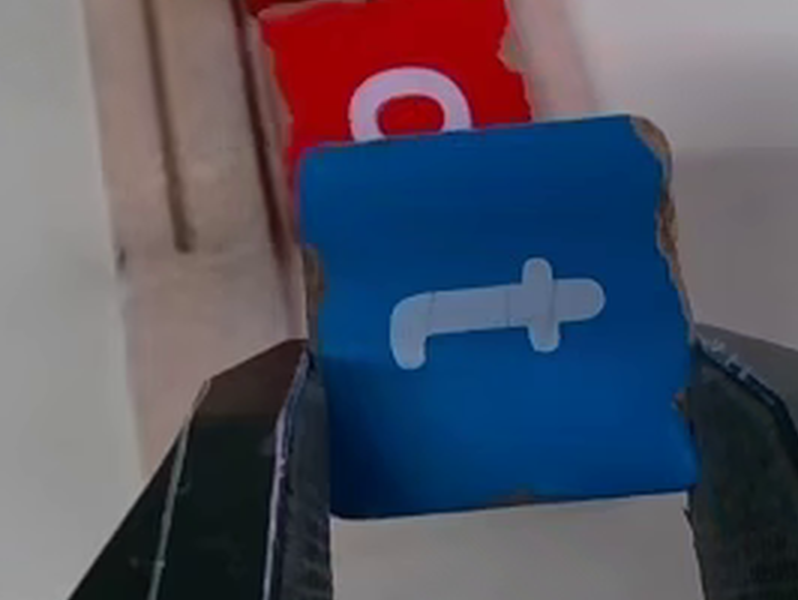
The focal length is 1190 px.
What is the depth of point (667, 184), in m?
0.098
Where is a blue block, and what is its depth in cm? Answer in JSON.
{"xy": [529, 382], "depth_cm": 9.5}
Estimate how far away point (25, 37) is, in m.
0.151
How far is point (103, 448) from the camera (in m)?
0.134
